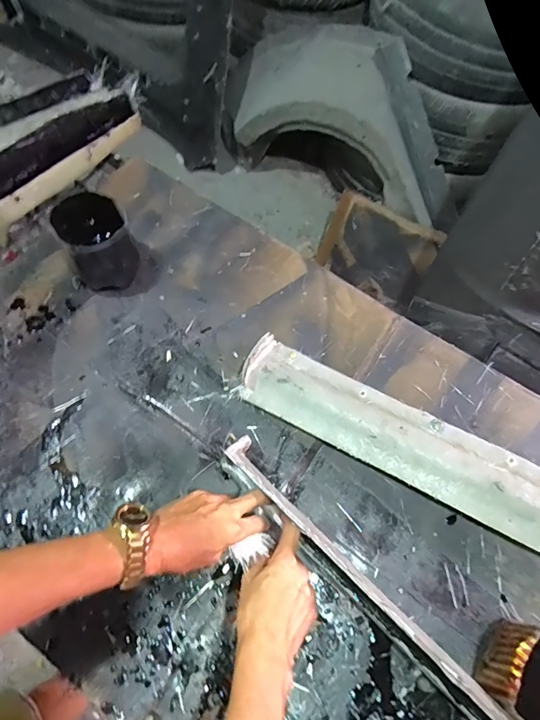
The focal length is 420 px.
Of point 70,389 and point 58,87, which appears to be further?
point 58,87

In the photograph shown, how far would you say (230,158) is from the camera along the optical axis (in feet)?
5.393

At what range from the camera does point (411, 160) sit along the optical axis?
1274mm

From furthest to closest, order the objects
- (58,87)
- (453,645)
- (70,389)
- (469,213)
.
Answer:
(469,213)
(58,87)
(70,389)
(453,645)

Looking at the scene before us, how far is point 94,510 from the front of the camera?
1.769 feet

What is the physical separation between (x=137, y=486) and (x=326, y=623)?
0.294 m

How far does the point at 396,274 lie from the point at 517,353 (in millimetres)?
492

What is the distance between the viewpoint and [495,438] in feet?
2.040

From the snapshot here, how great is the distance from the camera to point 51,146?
691 mm

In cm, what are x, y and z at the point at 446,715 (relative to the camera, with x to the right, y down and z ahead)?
(20.2, 40.7, 47.9)

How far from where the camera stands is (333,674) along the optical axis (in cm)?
48.8

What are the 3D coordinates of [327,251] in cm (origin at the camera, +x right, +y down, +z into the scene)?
(20.3, -38.3, 147.7)

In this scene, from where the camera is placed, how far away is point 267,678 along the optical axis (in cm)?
36.1

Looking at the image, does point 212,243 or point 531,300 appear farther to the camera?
point 531,300

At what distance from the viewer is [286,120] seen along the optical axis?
4.580 ft

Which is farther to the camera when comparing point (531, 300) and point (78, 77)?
point (531, 300)

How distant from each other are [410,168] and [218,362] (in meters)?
1.005

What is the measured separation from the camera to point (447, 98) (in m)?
1.253

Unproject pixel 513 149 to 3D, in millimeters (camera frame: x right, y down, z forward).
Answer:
(510, -441, 878)

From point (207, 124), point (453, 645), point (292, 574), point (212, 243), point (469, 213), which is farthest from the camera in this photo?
point (207, 124)

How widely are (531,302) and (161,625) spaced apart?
1.046 metres

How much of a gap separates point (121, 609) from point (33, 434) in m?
0.256

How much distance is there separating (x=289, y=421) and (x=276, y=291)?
0.232 meters
